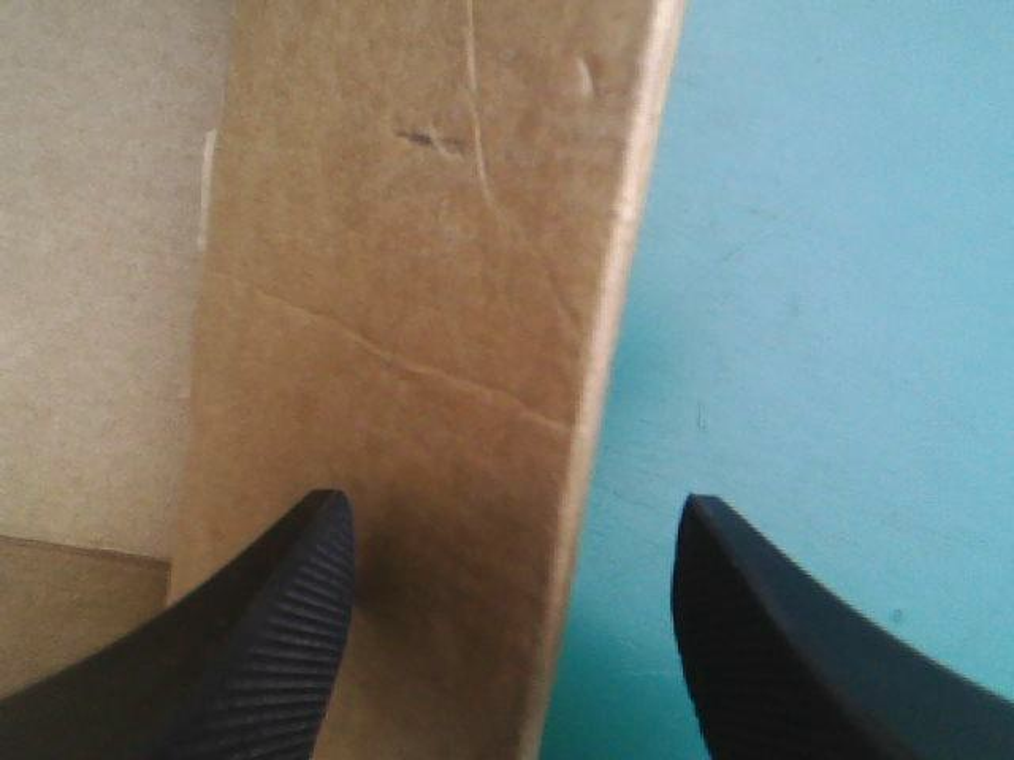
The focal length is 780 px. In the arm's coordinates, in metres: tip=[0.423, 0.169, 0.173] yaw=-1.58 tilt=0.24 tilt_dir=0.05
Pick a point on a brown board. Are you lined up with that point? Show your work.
Brown board: pixel (420, 336)
Going straight down, the gripper lands at: (513, 548)
Error right in the picture ≈ -0.015 m
Error up in the picture ≈ 0.033 m
Picture right, in the arm's axes = (cos(yaw), sin(yaw)) = (cos(-1.58), sin(-1.58)) = (-0.009, -1.000)
Picture up, in the arm's axes = (-sin(yaw), cos(yaw)) = (1.000, -0.009)
Move = error right × picture right + error up × picture up = -0.015 × (-0.009, -1.000) + 0.033 × (1.000, -0.009) = (0.033, 0.015) m
Target = tip + move = (0.423, 0.169) + (0.033, 0.015) = (0.456, 0.184) m
Distance to move = √(0.033² + 0.015²) = 0.036 m
Lined up (within 0.02 m)? 0.036 ≥ 0.02, so no
